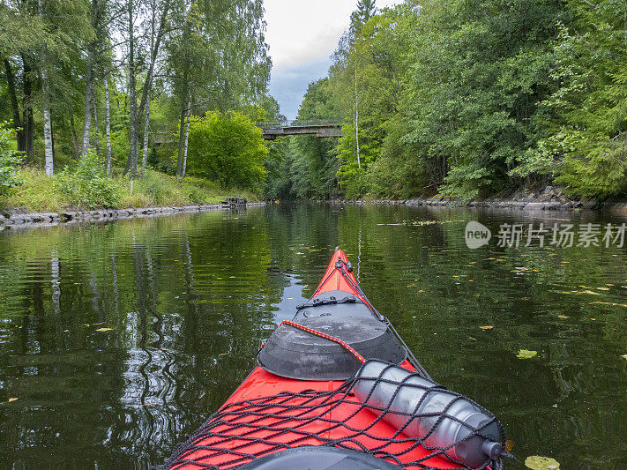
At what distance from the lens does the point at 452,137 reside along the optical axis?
19.6 metres

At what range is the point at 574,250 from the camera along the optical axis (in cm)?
671

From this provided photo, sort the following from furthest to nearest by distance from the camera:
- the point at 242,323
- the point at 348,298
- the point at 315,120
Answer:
the point at 315,120 > the point at 242,323 > the point at 348,298

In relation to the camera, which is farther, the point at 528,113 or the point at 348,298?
the point at 528,113

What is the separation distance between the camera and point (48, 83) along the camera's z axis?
13.3 m

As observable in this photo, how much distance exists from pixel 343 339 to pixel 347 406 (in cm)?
48

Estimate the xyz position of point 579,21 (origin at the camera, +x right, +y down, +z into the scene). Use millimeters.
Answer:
(10000, -8016, 15465)

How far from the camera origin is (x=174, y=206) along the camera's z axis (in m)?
20.0

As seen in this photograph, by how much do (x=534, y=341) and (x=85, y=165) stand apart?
48.5 ft

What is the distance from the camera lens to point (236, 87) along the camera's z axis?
70.8 feet

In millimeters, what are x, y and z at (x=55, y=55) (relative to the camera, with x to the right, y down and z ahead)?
(-8546, -5968, 13411)

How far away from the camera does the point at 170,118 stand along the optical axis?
27.9 m

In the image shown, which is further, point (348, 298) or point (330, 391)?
point (348, 298)

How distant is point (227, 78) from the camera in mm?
20768

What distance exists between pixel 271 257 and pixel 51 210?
10.3 meters

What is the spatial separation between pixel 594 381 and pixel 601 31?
16744 millimetres

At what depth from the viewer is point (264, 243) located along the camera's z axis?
8674 millimetres

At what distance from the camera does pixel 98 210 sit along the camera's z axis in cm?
1508

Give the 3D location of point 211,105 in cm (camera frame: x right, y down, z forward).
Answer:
(-592, -749, 2350)

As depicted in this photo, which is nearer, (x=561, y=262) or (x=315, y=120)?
(x=561, y=262)

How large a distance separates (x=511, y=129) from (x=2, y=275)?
1923 cm

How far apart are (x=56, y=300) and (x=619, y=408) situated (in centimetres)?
470

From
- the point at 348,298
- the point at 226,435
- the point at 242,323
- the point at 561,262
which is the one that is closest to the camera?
the point at 226,435
